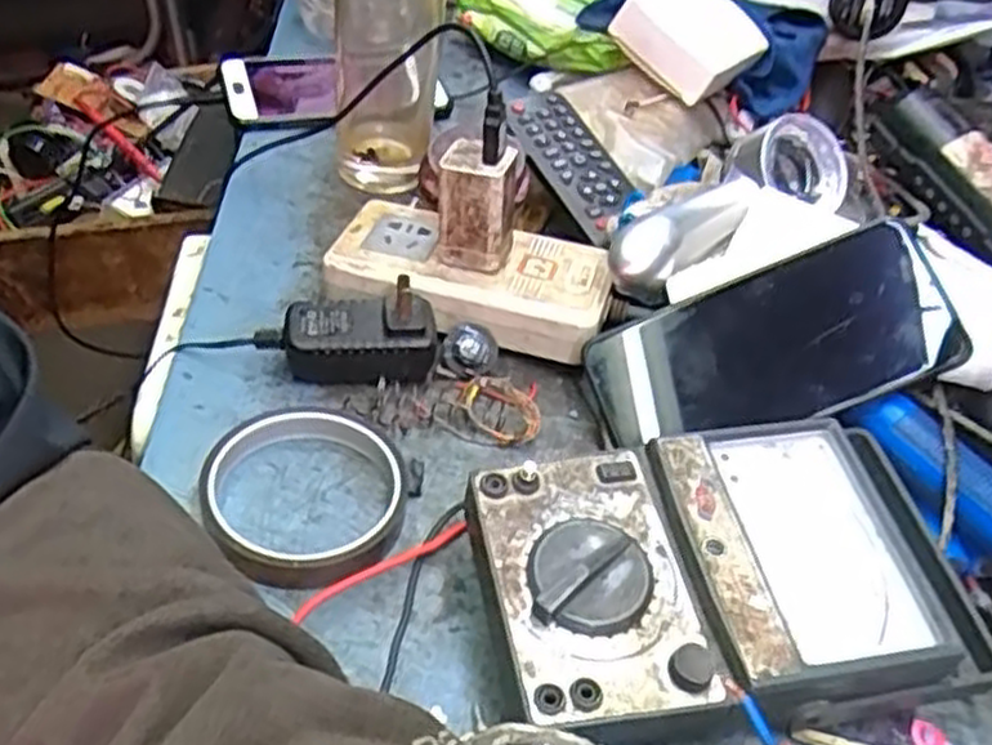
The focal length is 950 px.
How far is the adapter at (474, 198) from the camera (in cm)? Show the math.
Edge pixels: (482, 141), (465, 269)
Actual size ≈ 6.6 cm
Apparent size = sqrt((482 - 465)^2 + (269 - 141)^2) = 129 px
Distance from the camera = focal length * actual size / apparent size = 950 * 6.6 / 129 = 48.6 cm
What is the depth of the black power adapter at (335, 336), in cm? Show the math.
Edge pixels: (257, 347), (431, 304)
Actual size ≈ 8.8 cm
Apparent size = sqrt((431 - 257)^2 + (347 - 304)^2) = 179 px
Distance from the camera = focal length * actual size / apparent size = 950 * 8.8 / 179 = 46.7 cm
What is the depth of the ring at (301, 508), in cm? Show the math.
Edge pixels: (198, 498), (407, 498)
Actual size ≈ 9.0 cm
Apparent size = 407 - 198 = 209 px
Distance from the camera = focal length * actual size / apparent size = 950 * 9.0 / 209 = 40.9 cm
